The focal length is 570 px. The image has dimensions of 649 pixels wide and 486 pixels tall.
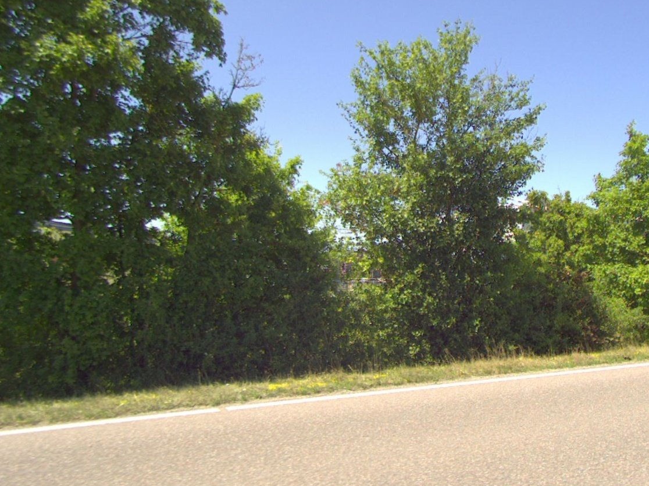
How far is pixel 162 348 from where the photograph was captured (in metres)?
8.19

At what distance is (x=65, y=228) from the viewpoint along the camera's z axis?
7.76 m

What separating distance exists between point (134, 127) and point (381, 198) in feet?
14.0

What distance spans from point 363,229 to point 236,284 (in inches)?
119

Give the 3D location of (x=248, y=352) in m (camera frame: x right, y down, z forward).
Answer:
(-1.14, 1.59, 8.63)

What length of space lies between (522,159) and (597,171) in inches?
310

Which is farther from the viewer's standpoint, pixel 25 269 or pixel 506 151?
pixel 506 151

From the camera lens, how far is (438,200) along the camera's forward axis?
10486 mm

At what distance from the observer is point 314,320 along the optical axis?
9493 millimetres

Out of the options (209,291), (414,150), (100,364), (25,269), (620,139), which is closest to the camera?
(25,269)

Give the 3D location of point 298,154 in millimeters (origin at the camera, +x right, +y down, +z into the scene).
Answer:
(-561, -1844, 12541)

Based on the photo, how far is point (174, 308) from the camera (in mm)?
8429

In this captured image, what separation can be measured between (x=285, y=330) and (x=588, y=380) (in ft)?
15.0

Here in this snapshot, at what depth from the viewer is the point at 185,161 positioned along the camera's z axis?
8284 mm

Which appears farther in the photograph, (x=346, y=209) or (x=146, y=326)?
(x=346, y=209)

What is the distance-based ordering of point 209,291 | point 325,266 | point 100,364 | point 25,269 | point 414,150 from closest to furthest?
1. point 25,269
2. point 100,364
3. point 209,291
4. point 325,266
5. point 414,150

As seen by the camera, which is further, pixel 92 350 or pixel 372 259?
pixel 372 259

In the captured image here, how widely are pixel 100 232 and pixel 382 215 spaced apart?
454 centimetres

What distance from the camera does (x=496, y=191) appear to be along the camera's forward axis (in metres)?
11.0

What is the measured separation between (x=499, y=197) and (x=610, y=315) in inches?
179

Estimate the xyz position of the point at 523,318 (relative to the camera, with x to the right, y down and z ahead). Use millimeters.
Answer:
(4058, 1487, 11430)

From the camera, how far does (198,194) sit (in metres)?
8.86

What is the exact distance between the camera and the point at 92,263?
7822mm
